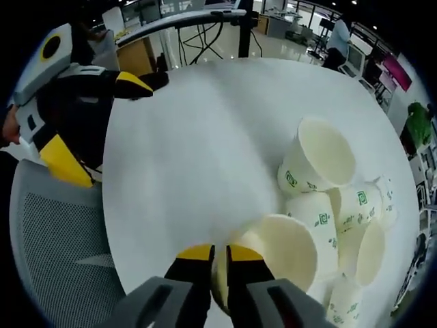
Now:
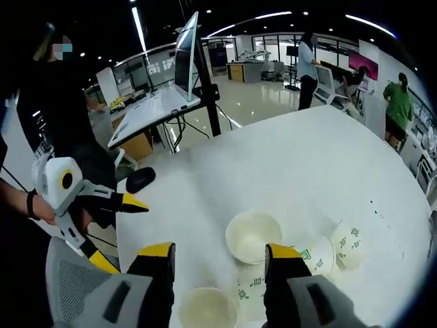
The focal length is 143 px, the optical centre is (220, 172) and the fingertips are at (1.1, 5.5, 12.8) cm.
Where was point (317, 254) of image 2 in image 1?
[372, 200]
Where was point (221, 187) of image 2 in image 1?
[256, 100]
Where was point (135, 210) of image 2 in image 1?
[136, 95]
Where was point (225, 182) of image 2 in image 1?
[260, 96]
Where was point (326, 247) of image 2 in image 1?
[377, 196]
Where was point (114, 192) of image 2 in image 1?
[107, 70]
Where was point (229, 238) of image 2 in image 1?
[302, 143]
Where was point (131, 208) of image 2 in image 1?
[129, 89]
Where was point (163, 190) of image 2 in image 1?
[179, 94]
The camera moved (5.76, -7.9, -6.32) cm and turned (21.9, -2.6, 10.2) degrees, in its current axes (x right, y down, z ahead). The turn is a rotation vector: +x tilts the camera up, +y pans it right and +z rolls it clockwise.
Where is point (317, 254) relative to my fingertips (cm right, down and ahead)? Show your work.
Same point in image 1: (372, 200)
Lens distortion: too large to triangulate
Estimated depth ≈ 13.5 cm
Right of the camera ≈ 13.2 cm
Down from the camera ≈ 11.1 cm
From the fingertips = (right, down, depth) - fingertips = (13.2, 11.1, 13.5) - (1.1, 5.5, 12.8) = (12.1, 5.6, 0.7) cm
Between the fingers? no
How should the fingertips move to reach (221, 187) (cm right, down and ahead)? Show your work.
Same point in image 1: (256, 100)
Lens distortion: too large to triangulate
Estimated depth ≈ 31.9 cm
Right of the camera = (x - centre x) * depth / focal length = (221 - 220) * 31.9 / 143 = 0.2 cm
Down from the camera = (y - centre y) * depth / focal length = (187 - 172) * 31.9 / 143 = 3.3 cm
From the fingertips = (right, down, depth) - fingertips = (0.2, 3.3, 31.9) - (1.1, 5.5, 12.8) = (-0.9, -2.2, 19.1) cm
Between the fingers? no
